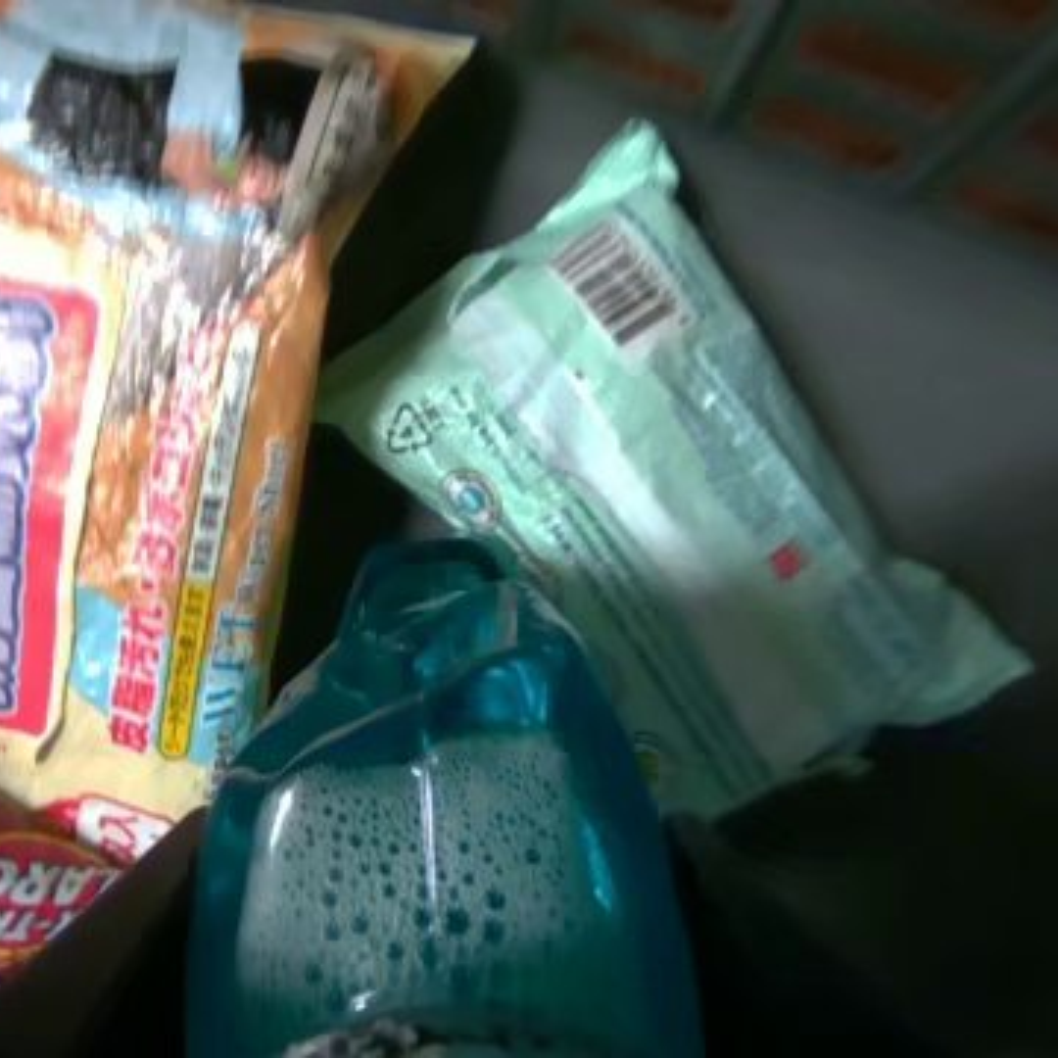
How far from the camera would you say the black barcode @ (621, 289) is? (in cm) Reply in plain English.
The z-distance from the camera to the black barcode @ (621, 289) is 17 centimetres.
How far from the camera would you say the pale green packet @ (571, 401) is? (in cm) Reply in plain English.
The z-distance from the camera to the pale green packet @ (571, 401) is 17 centimetres.
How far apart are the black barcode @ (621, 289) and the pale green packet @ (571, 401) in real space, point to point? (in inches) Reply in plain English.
The black barcode @ (621, 289) and the pale green packet @ (571, 401) sit about 1 inch from each other.
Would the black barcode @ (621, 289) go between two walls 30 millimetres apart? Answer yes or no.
Yes.
